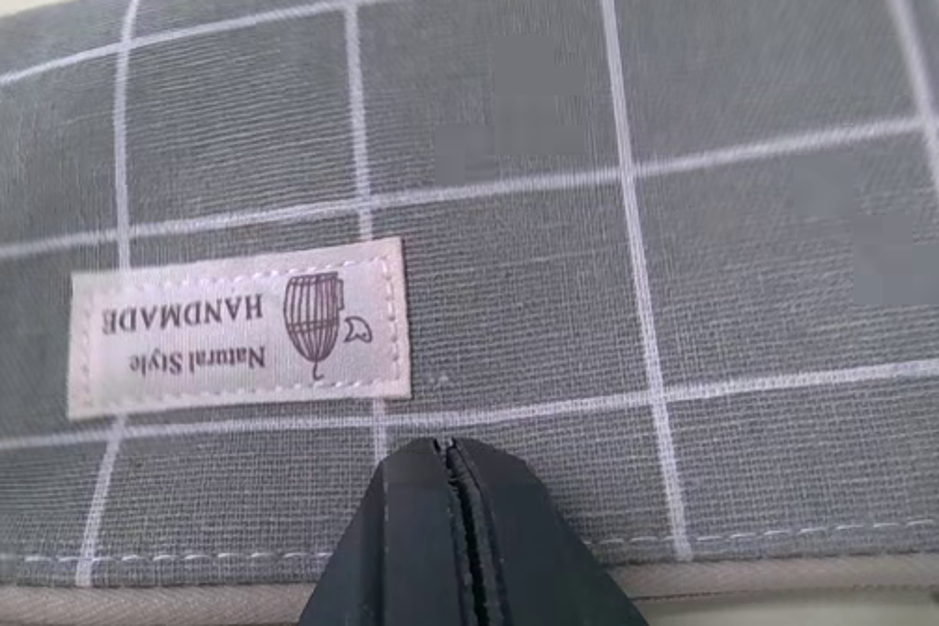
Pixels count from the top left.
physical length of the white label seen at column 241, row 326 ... 5 cm
